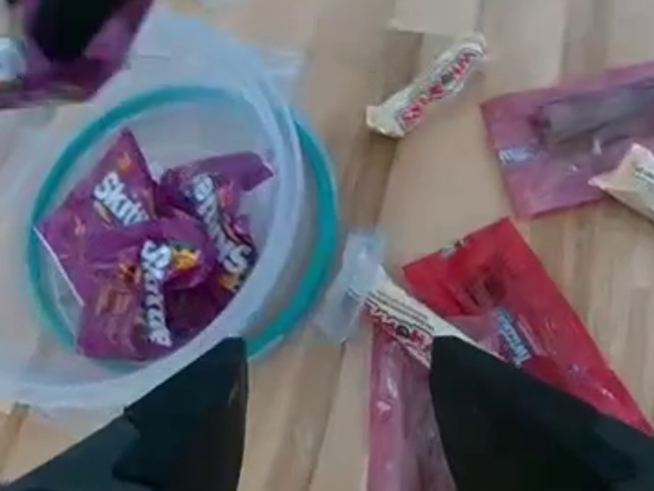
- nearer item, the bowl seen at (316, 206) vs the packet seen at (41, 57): the packet
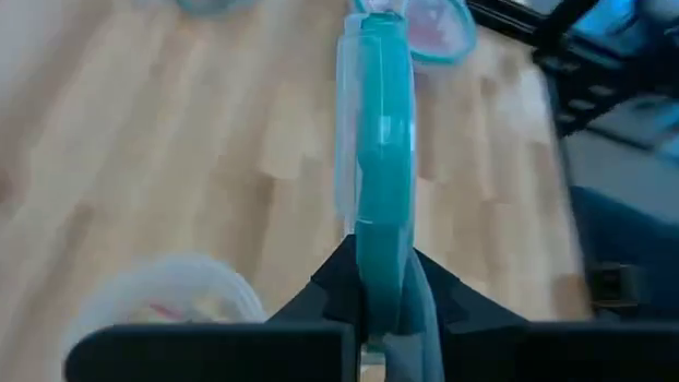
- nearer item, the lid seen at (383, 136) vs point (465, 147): the lid seen at (383, 136)
